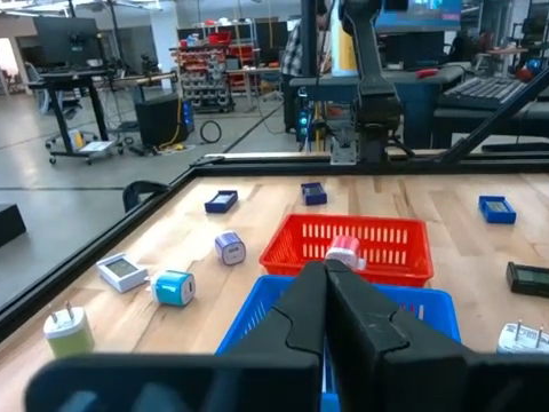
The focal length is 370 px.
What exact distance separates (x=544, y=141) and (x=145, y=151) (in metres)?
3.937

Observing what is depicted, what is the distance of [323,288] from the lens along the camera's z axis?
0.084 metres

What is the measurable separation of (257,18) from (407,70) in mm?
4088

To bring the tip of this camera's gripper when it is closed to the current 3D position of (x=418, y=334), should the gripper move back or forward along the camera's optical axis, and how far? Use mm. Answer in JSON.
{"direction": "back", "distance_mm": 47}

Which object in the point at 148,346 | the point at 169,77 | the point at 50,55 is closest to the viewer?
the point at 148,346

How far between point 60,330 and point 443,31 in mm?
1305

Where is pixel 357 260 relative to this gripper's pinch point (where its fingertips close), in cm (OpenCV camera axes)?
(6.5, 3.2, 24.3)

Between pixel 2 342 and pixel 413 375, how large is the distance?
42.1 cm

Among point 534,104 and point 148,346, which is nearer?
point 148,346

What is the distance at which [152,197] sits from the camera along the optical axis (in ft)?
2.109

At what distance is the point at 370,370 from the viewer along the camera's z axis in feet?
0.207

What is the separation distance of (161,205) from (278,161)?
0.268 m

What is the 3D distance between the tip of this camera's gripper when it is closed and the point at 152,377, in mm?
79

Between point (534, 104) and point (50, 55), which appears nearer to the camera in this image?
point (534, 104)

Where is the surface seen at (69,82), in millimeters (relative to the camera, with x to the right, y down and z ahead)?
(-1894, -1136, 3488)

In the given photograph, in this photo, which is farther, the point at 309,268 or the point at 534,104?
the point at 534,104

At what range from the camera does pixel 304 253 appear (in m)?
0.429

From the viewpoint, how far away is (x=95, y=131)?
4.674 meters

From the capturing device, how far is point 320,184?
0.638 meters

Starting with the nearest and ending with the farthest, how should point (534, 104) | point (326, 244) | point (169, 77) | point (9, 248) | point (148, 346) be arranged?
point (148, 346)
point (326, 244)
point (534, 104)
point (9, 248)
point (169, 77)

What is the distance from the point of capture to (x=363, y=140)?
0.697 m

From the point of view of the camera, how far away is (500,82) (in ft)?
3.510

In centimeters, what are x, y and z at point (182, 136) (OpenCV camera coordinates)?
(-107.6, -81.2, 440.4)

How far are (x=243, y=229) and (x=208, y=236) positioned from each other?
49 millimetres

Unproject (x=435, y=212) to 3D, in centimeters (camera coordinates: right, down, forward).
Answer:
(23.6, 0.9, 53.4)

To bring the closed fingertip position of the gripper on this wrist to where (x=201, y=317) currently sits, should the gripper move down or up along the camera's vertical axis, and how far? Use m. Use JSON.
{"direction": "down", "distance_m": 0.088}

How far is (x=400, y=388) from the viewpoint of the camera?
0.167ft
